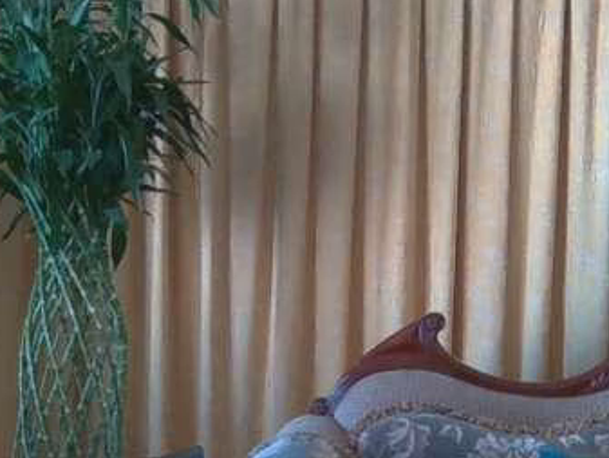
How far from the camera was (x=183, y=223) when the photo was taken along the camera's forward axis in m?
2.71

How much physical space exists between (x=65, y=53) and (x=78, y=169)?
0.30 meters

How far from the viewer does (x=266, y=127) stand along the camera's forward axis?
8.748 feet

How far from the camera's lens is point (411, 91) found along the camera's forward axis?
2573 mm

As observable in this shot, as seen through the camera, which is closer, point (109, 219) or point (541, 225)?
point (109, 219)

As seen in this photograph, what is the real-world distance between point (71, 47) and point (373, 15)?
3.694 ft

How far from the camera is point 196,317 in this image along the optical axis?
267.7 centimetres

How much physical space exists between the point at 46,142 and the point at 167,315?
95.1 cm

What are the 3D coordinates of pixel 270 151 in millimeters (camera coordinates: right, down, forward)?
(-123, -280, 2662)

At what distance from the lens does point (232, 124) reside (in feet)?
8.82

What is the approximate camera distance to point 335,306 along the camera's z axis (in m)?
2.61

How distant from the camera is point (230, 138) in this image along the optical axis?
268.9 cm

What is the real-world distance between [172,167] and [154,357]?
716 mm

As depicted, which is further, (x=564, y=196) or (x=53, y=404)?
(x=564, y=196)

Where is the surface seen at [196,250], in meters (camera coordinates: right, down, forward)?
(-0.403, 0.085, 2.692)

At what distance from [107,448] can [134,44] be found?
3.875 feet

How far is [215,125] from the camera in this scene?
8.840 feet

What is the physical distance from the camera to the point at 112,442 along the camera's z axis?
208.7 centimetres

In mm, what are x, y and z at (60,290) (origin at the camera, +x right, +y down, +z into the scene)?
(-678, 174, 2007)

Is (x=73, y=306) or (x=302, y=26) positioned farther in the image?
(x=302, y=26)

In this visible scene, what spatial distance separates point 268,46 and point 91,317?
121.7 centimetres
